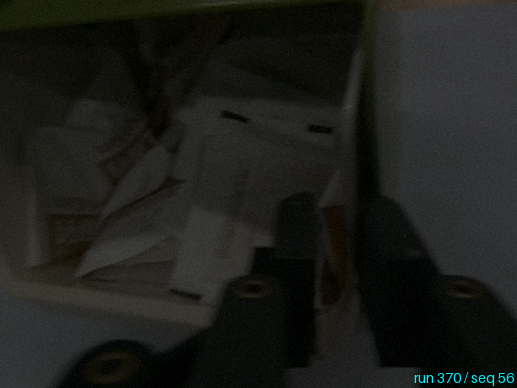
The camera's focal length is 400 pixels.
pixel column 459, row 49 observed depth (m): 0.266
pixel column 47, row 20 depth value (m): 0.119
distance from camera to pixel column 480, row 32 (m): 0.271
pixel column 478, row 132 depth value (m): 0.215
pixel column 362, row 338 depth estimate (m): 0.163
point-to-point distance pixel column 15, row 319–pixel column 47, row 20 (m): 0.170
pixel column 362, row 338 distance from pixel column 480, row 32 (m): 0.237
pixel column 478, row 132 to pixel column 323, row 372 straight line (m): 0.156
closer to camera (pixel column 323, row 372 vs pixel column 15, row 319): pixel column 323, row 372
